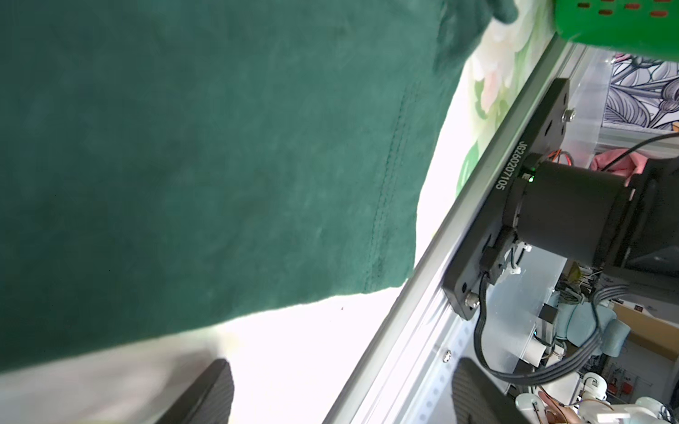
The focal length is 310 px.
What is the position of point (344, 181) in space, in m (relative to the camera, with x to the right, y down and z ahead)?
(0.002, -0.010, 0.106)

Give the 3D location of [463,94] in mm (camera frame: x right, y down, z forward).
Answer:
(62, -55, 150)

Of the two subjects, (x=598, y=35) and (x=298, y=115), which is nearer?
(x=298, y=115)

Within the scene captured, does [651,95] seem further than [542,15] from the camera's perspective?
Yes

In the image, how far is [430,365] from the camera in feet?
0.75

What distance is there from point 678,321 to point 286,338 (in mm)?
245

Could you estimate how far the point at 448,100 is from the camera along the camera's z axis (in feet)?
0.45

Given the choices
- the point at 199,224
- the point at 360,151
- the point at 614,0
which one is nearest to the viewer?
the point at 199,224

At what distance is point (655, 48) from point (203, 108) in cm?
25.7

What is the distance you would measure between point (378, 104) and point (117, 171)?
76 mm

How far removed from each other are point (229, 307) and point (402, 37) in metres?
0.10

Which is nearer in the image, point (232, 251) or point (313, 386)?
point (232, 251)

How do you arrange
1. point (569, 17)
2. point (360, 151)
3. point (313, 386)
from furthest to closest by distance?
point (569, 17)
point (313, 386)
point (360, 151)

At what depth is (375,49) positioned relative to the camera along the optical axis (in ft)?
0.31

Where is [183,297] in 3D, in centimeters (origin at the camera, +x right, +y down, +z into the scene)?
(-4.1, 2.1, 8.2)

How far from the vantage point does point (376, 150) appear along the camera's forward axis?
11.1 cm

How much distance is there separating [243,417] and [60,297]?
0.245 ft

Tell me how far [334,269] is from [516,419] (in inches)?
2.70

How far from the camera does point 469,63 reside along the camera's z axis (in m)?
0.14

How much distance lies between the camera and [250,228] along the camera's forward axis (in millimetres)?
88

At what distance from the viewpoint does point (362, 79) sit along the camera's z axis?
96 mm

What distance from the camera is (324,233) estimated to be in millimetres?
109

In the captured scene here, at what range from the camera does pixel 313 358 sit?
130 millimetres
